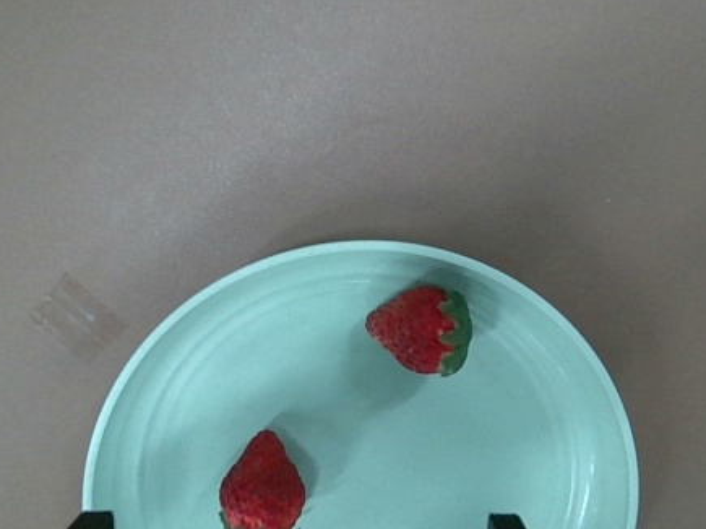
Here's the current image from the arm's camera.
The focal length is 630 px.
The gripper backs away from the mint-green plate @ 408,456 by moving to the left.
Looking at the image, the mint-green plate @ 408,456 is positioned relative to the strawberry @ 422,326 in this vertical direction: down.
